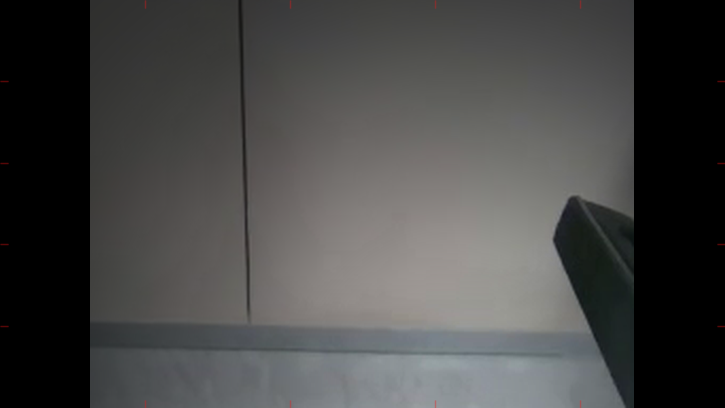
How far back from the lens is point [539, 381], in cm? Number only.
96.0

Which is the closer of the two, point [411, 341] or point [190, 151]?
point [190, 151]

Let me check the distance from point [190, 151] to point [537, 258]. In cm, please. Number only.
39.7

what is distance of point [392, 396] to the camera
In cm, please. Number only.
91.8

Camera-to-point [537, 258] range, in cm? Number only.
79.8

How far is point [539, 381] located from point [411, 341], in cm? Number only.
17.8

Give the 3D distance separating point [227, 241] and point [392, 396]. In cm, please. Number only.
33.4

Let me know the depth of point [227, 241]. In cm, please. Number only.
74.1

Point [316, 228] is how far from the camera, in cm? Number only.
74.3

